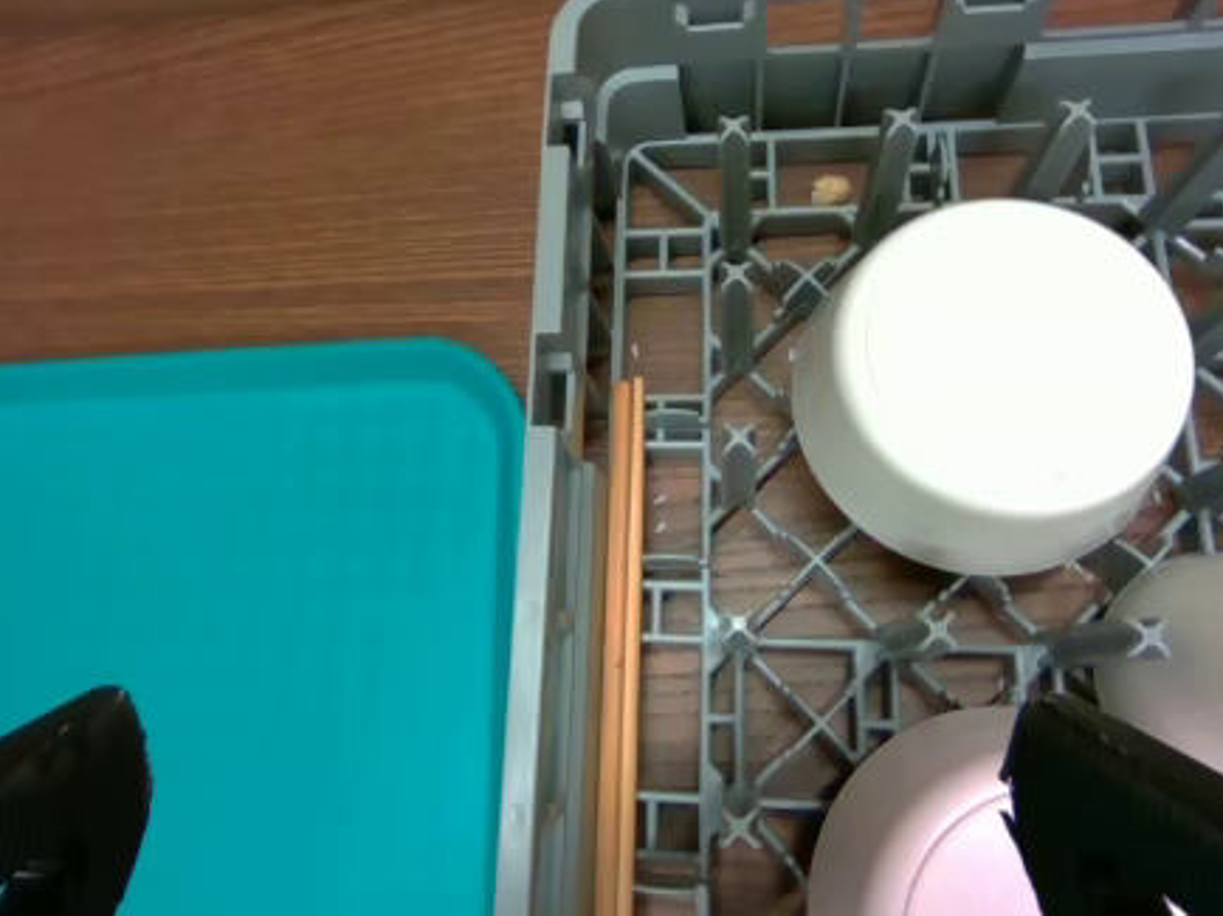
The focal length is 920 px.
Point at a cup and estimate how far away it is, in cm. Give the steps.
Pixel: (996, 348)
Opposite edges: (859, 527), (1134, 252)
Size in the image = √((1134 - 859)² + (527 - 252)²) = 389 px
Real size ≈ 11.0 cm
Depth = focal length · real size / size in the image = 920 · 11.0 / 389 = 26.0 cm
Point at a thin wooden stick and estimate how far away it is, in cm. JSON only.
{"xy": [621, 393], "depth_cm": 34.0}
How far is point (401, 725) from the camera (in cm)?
34.2
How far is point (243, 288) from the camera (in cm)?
42.3
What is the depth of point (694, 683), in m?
0.33
